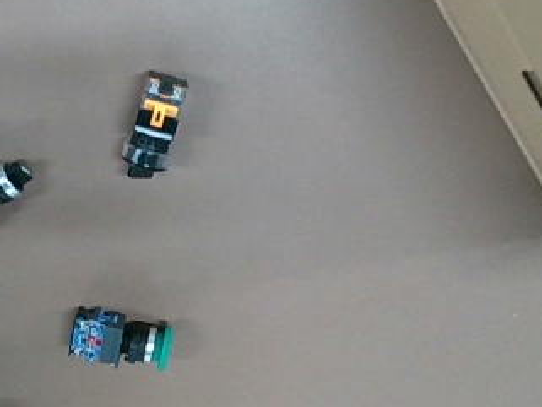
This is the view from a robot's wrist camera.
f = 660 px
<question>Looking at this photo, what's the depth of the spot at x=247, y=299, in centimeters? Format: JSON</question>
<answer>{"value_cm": 53.3}</answer>
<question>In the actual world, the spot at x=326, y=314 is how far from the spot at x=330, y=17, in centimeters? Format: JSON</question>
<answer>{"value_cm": 23.5}</answer>
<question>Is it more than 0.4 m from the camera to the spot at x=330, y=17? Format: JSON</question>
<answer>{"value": true}</answer>
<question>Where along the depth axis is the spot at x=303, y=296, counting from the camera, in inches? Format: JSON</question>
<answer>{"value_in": 21.2}</answer>
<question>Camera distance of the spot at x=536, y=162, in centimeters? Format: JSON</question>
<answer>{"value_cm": 52.6}</answer>
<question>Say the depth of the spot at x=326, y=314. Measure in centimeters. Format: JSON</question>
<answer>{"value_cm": 54.6}</answer>
